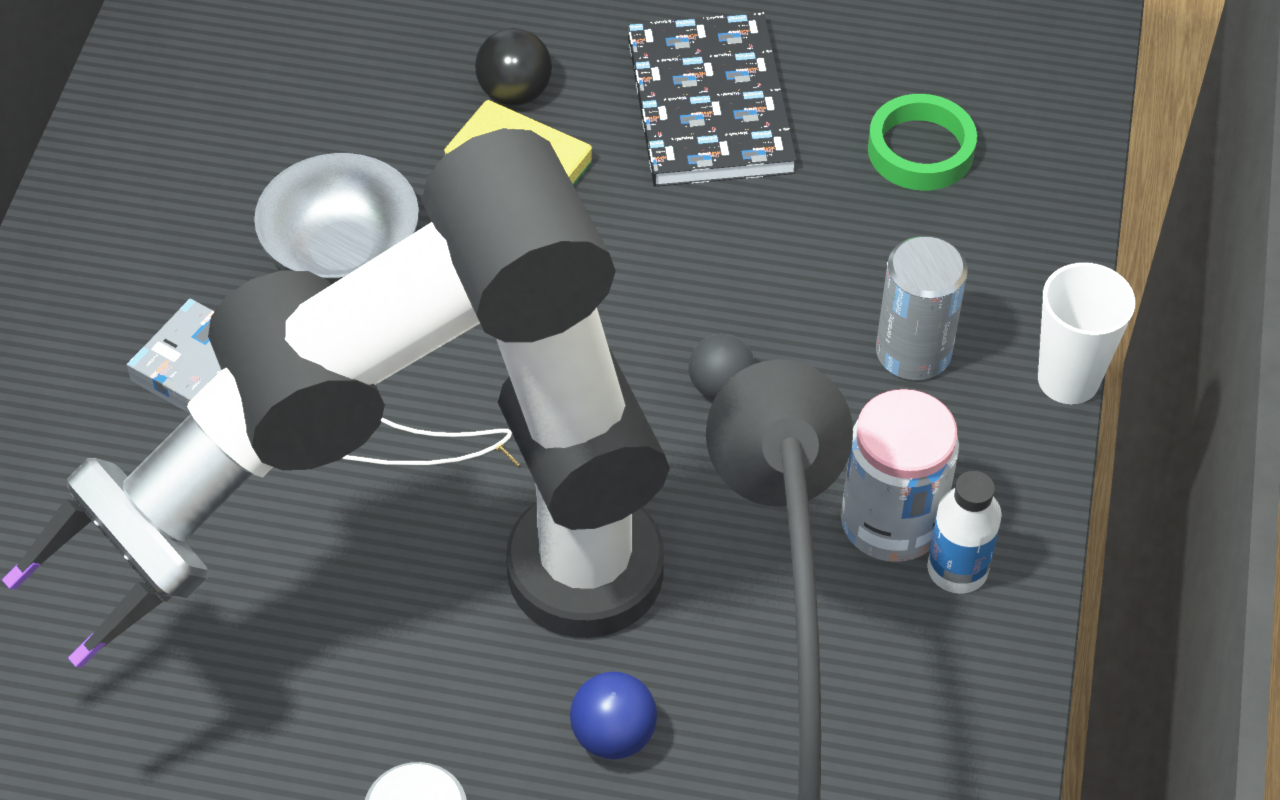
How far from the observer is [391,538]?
198.9cm

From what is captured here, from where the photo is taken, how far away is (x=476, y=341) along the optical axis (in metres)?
2.11

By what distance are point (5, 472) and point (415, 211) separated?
41.7cm

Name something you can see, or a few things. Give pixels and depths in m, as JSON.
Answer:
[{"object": "box", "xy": [177, 357], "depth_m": 2.065}]

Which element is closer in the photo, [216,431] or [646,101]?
[216,431]

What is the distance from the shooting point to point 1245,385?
2029 millimetres

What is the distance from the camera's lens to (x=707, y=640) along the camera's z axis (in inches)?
76.14

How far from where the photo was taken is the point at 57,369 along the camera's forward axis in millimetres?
2088

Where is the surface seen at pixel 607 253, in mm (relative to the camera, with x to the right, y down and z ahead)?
(-21, -95, 1566)

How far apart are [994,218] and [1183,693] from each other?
1.493ft

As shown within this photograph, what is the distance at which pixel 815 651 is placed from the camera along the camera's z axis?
1601 mm

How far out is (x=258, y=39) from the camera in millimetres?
2322

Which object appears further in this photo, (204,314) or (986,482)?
(204,314)

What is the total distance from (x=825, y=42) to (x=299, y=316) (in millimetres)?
825

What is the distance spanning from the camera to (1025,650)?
193.1cm

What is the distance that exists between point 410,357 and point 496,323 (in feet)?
0.32

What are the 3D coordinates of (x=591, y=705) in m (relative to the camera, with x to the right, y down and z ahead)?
(-0.037, 0.230, 1.829)

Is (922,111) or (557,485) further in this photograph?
(922,111)
